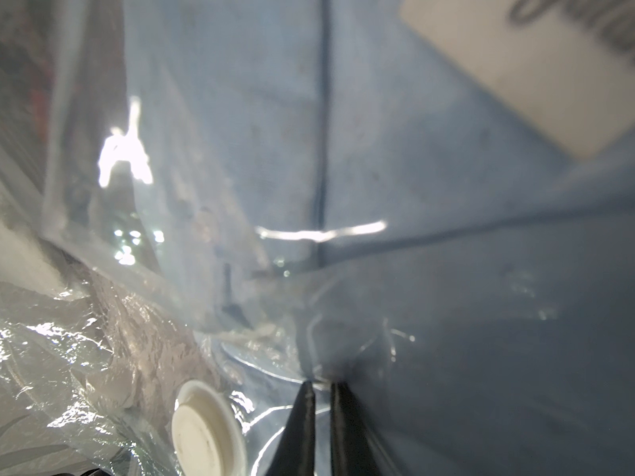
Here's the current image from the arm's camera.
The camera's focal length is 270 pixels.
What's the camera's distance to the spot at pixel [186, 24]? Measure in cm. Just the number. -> 7.1
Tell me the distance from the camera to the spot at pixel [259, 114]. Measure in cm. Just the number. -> 6.6
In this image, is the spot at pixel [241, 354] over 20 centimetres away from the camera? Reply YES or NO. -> NO
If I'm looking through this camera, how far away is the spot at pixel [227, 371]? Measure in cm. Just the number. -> 13.5
